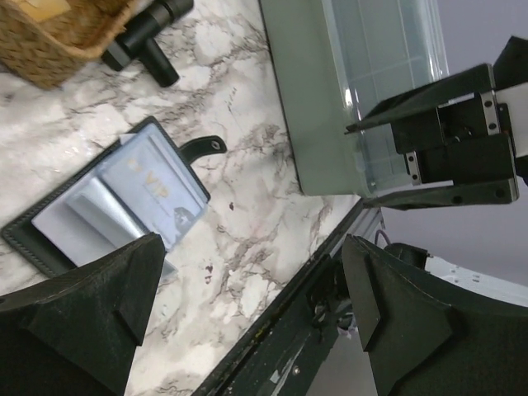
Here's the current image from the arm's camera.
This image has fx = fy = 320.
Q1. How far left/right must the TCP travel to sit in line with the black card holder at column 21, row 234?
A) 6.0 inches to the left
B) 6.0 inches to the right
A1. A)

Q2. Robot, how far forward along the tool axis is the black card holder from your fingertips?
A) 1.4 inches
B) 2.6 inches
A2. A)

